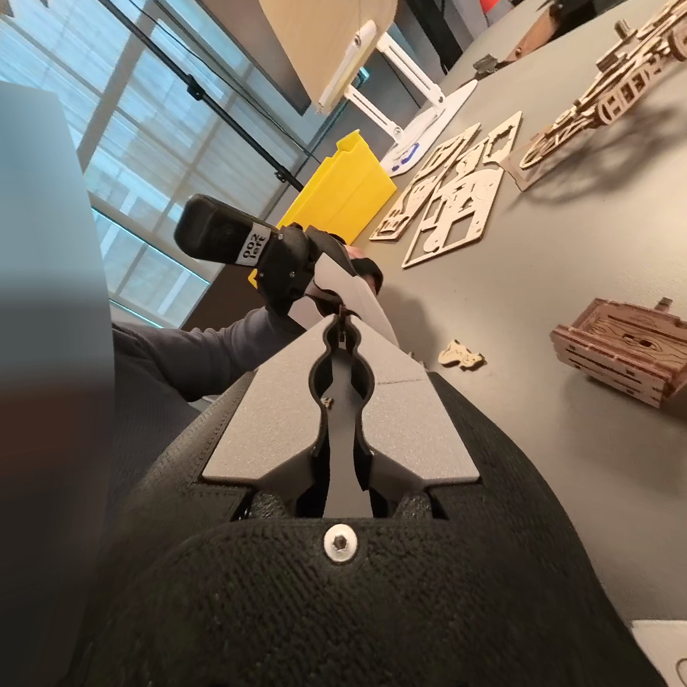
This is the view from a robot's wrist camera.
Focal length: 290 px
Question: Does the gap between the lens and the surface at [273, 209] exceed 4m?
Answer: nope

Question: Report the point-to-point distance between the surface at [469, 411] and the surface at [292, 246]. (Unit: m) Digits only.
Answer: 0.220

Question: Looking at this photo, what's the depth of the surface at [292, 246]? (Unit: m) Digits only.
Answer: 0.257

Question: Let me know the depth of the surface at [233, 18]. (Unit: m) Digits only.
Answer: 1.067

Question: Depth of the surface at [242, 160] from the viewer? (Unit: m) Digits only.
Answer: 2.489

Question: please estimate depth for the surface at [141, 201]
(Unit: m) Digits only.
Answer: 2.521

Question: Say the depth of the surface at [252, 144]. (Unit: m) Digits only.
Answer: 0.891

